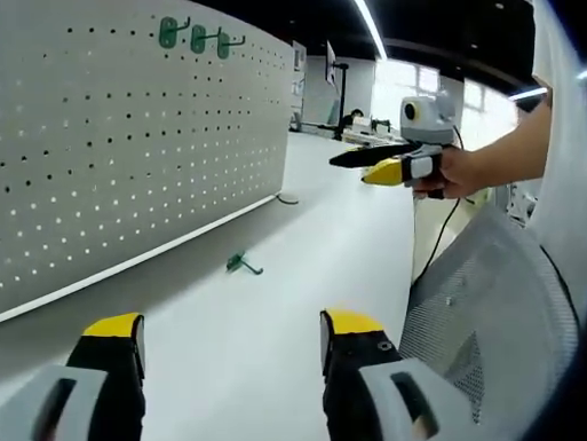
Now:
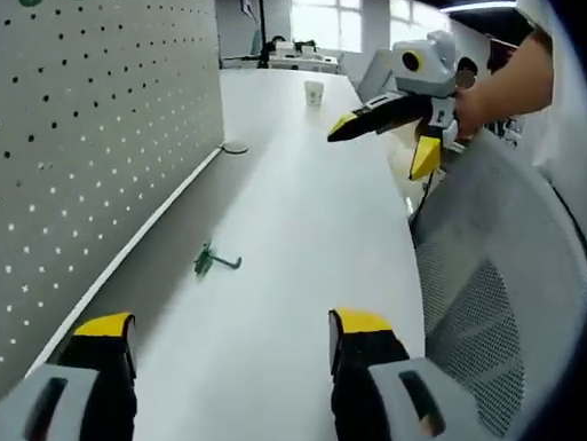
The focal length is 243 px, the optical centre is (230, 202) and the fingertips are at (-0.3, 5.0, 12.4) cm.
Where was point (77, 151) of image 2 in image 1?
[153, 160]
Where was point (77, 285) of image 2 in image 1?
[122, 252]
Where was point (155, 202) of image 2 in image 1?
[203, 219]
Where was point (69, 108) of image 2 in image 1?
[159, 127]
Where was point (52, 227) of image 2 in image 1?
[112, 205]
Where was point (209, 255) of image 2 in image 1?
[240, 260]
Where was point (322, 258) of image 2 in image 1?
[328, 284]
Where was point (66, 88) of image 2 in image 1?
[163, 113]
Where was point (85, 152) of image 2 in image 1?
[160, 162]
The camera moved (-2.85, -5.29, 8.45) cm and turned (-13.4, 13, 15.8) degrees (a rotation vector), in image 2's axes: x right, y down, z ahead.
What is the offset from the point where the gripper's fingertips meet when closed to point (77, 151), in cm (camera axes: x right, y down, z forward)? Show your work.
Same point in image 1: (153, 160)
Lens distortion: too large to triangulate
Depth by eye ≈ 19.0 cm
Right of the camera ≈ -14.3 cm
Down from the camera ≈ -4.7 cm
Offset = (right, down, depth) - fingertips = (-14.3, -4.7, 19.0) - (-0.3, 5.0, 12.4) = (-14.0, -9.7, 6.6) cm
If I closed now, would that point be between the fingertips? no
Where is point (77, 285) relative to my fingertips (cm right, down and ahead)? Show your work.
Same point in image 1: (122, 252)
Lens distortion: too large to triangulate
Depth by eye ≈ 20.8 cm
Right of the camera ≈ -16.2 cm
Down from the camera ≈ 8.8 cm
Offset = (right, down, depth) - fingertips = (-16.2, 8.8, 20.8) - (-0.3, 5.0, 12.4) = (-15.9, 3.8, 8.4) cm
If I closed now, would that point be between the fingertips? no
